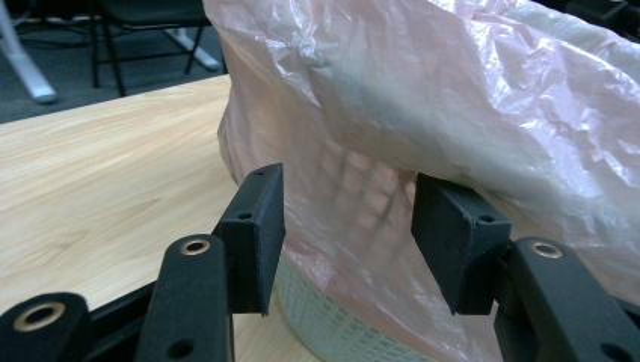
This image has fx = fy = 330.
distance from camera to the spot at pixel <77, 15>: 179.8 centimeters
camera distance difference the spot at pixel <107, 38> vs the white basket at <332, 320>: 86.3 centimeters
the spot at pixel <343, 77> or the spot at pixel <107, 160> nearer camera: the spot at pixel <343, 77>
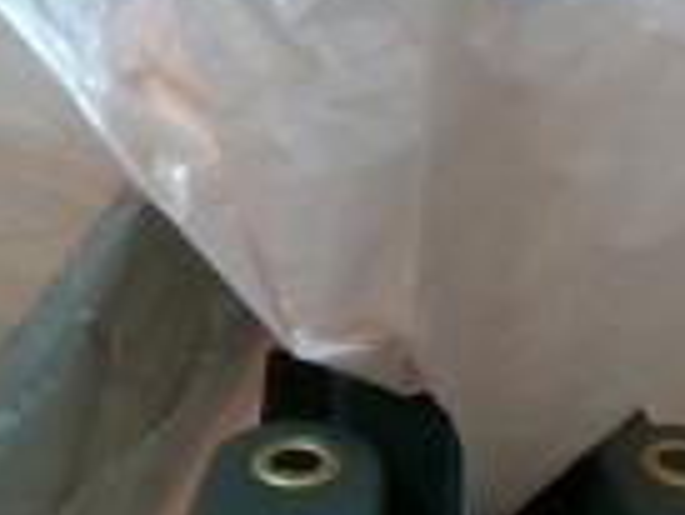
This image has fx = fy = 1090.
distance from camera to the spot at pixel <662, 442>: 7.7 centimeters
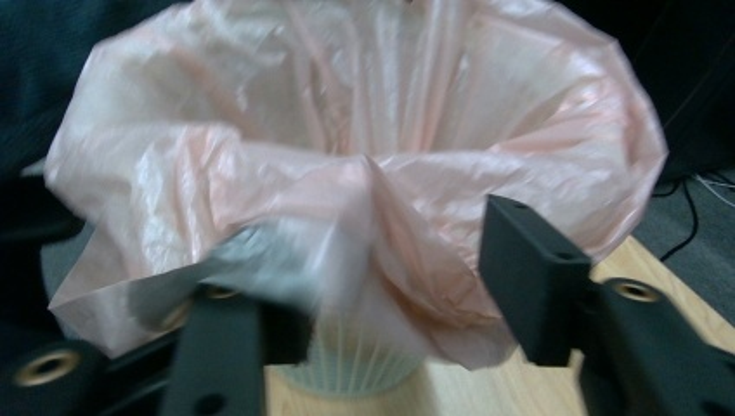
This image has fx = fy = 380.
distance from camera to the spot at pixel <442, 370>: 35.1 centimeters
